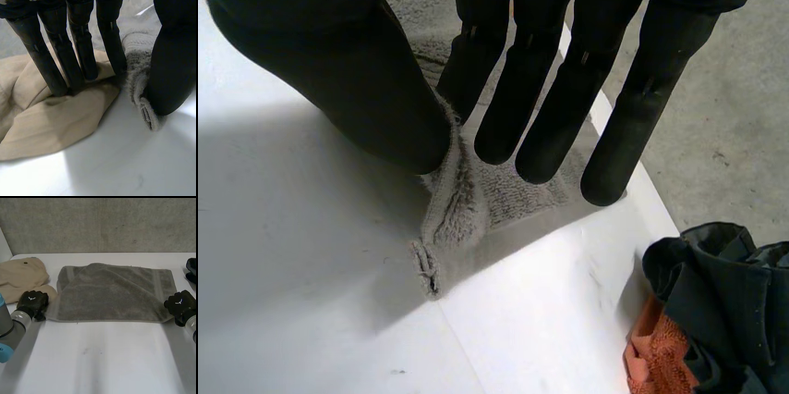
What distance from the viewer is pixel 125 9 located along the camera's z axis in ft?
2.034

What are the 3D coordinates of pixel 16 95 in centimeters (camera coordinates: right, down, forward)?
(-7.7, -0.2, 15.5)

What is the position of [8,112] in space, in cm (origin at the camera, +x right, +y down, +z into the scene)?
(-8.5, 1.3, 15.5)

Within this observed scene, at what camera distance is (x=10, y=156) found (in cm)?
14.6

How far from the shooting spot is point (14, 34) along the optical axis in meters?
0.532

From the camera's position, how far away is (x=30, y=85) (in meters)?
0.152

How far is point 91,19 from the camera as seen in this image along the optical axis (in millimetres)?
588

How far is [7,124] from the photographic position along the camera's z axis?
0.153 m

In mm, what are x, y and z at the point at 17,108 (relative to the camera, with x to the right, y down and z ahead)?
(-78, 10, 157)

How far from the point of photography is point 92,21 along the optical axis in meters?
0.592

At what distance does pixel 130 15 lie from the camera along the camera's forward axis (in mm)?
632

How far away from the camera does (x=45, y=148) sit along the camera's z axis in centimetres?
14.3
